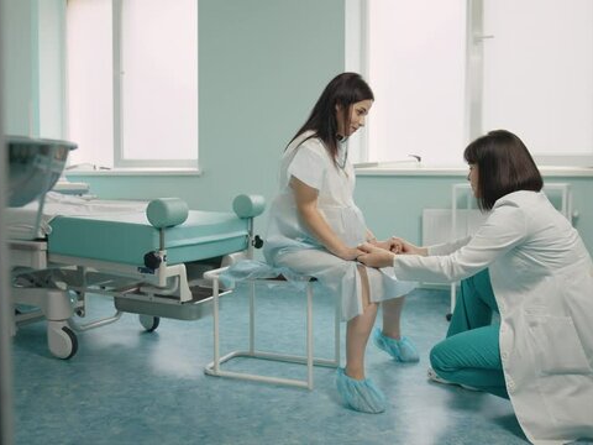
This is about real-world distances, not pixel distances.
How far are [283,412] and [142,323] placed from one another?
4.11ft

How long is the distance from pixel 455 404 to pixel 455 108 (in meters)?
2.13

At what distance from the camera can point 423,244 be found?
12.0 feet

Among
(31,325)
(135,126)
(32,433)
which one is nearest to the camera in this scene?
(32,433)

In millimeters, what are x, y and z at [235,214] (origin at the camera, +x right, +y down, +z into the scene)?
(-256, -34, 2786)

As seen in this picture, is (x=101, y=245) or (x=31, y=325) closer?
(x=101, y=245)

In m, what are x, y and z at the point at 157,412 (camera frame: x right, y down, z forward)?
(-0.43, 0.59, 2.07)

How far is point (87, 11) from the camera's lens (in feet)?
16.2

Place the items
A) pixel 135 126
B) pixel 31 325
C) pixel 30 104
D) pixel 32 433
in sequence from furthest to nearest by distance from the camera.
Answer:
pixel 135 126, pixel 30 104, pixel 31 325, pixel 32 433

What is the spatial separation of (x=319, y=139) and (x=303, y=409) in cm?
89

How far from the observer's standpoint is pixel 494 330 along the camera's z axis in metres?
1.93

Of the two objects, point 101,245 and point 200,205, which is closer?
point 101,245

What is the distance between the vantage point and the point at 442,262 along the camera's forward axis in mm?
1911

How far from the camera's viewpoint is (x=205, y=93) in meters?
4.21

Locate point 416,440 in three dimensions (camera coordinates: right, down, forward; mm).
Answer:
(333, 602, 1839)

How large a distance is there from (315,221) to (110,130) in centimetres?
316

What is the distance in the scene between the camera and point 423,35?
385 centimetres

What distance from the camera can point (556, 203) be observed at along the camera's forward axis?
3.40m

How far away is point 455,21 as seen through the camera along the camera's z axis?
3.76 m

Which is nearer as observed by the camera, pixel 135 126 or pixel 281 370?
pixel 281 370

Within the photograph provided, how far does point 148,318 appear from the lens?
3064 mm

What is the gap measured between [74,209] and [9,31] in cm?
156

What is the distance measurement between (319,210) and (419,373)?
0.72 metres
